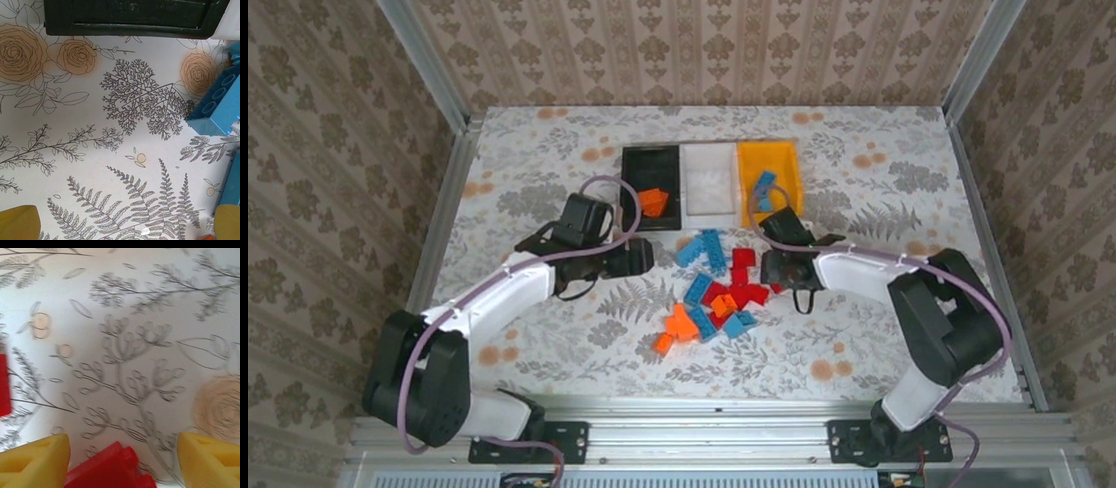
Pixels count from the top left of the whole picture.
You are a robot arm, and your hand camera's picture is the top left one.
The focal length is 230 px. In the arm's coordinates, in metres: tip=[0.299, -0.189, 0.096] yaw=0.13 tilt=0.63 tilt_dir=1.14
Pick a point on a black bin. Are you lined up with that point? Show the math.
Black bin: at (128, 13)
Spot straight below the gripper: (93, 184)
Offset right in the picture ≈ 0.012 m
Offset up in the picture ≈ 0.110 m
Picture right, in the arm's axes = (cos(yaw), sin(yaw)) = (cos(0.13), sin(0.13)) = (0.992, 0.130)
Picture up, in the arm's axes = (-sin(yaw), cos(yaw)) = (-0.130, 0.992)
Move = offset right × picture right + offset up × picture up = 0.012 × (0.992, 0.130) + 0.110 × (-0.130, 0.992) = (-0.002, 0.111) m
New position = tip + move = (0.299, -0.189) + (-0.002, 0.111) = (0.297, -0.078) m
Distance to move = √((-0.002)² + 0.111²) = 0.111 m
Lined up (within 0.02 m)? 0.111 ≥ 0.02, so no
